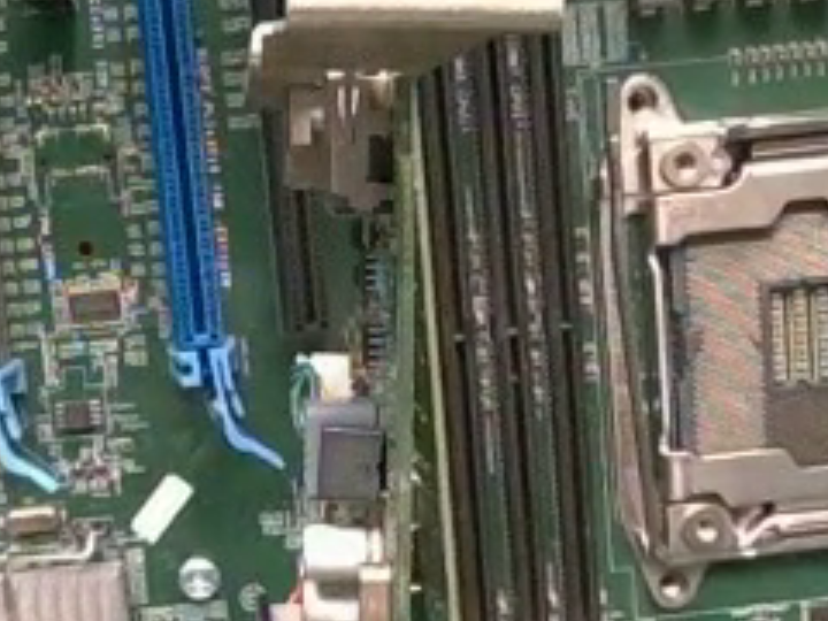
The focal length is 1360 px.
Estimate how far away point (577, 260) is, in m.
0.258
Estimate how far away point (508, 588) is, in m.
0.264
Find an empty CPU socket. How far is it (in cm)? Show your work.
Position in the image: (805, 329)
Edges: (787, 116), (821, 546)
Size in the image = sqrt((821 - 787)**2 + (546 - 116)**2) = 431 px
Physical size ~ 8.3 cm
Distance = focal length * physical size / size in the image = 1360 * 8.3 / 431 = 26.2 cm
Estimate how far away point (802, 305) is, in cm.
26.0
